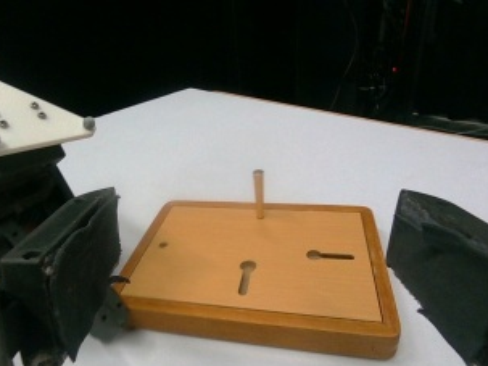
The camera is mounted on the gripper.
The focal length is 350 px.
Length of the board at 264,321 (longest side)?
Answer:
~17.0 cm
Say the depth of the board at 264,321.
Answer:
~19.2 cm
